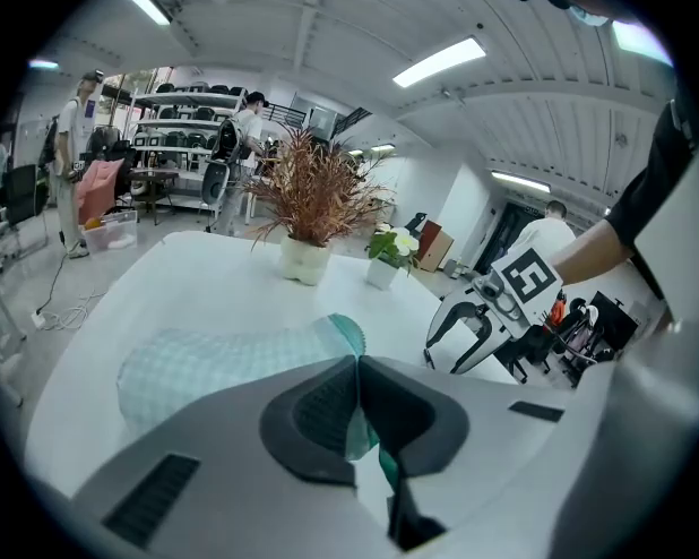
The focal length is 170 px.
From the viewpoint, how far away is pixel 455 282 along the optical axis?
3.505 metres

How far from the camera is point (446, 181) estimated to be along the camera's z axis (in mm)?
2764

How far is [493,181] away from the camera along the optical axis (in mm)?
2898

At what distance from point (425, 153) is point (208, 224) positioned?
4.275 meters

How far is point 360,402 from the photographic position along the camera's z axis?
0.097 metres

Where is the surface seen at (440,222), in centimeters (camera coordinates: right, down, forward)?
(180.7, -113.5, 304.1)

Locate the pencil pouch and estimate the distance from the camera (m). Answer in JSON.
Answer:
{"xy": [206, 366], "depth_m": 0.141}

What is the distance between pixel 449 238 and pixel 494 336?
3.635 m

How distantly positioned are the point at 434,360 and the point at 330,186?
1.020 ft

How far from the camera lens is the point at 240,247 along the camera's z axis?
13.71 inches

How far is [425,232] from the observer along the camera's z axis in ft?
10.382

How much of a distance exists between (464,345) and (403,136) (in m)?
4.750

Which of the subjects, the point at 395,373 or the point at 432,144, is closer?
the point at 395,373

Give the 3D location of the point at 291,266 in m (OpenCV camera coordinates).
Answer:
(-0.104, -0.023, 0.297)

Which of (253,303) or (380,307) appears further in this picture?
(380,307)

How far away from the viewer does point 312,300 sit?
11.31 inches

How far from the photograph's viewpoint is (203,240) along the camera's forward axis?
0.313 m

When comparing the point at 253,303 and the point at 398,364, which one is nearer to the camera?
the point at 398,364
